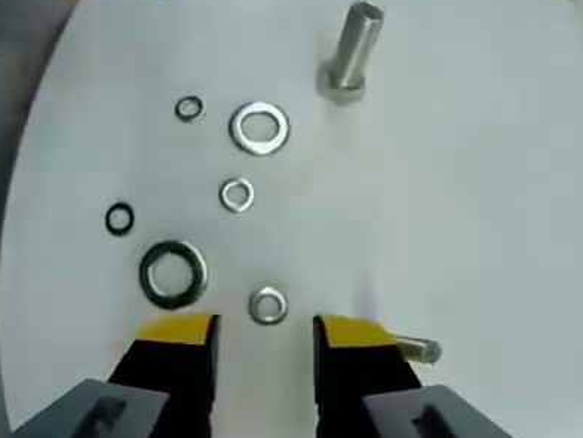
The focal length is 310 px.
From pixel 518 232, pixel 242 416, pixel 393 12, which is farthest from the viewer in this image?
pixel 393 12

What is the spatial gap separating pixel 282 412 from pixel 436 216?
0.139 meters

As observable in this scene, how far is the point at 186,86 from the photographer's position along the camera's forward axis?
18.0cm

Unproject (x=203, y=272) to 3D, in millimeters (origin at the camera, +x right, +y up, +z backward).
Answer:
(-43, -27, -151)

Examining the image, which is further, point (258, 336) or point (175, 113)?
point (175, 113)

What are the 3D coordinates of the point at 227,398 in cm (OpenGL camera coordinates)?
(-2.8, -9.1, -13.7)

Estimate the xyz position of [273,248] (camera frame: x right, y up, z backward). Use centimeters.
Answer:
(-0.9, -1.5, -16.1)

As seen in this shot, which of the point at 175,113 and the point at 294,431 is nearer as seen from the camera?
the point at 294,431

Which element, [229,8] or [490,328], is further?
[229,8]

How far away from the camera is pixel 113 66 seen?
0.586 ft

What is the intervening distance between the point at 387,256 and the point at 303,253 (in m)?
0.047

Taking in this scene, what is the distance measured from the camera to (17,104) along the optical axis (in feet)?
0.528

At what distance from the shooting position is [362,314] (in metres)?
0.158

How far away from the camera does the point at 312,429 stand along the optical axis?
13.8 centimetres

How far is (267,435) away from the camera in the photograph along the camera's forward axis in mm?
134

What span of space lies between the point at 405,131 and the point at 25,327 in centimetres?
26.6

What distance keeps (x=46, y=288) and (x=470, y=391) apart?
0.845ft

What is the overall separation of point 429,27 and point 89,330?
348mm

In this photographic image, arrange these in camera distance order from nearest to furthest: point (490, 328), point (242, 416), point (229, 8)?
1. point (242, 416)
2. point (490, 328)
3. point (229, 8)

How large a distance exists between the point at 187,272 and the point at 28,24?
0.813 ft

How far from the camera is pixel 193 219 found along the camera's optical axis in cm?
15.9

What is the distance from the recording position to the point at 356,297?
6.29 inches

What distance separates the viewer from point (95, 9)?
0.636 feet
